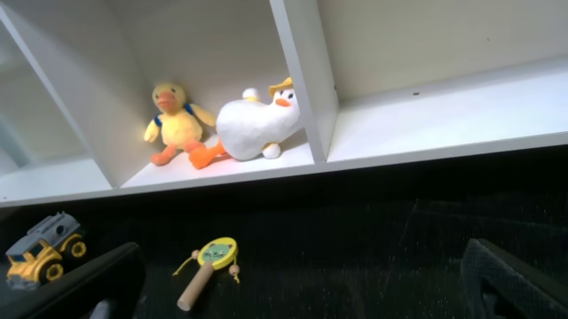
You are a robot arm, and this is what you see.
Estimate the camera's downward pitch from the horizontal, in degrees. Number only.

26

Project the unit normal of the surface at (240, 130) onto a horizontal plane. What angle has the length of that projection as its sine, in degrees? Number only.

73

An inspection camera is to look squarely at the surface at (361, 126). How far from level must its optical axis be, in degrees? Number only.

89

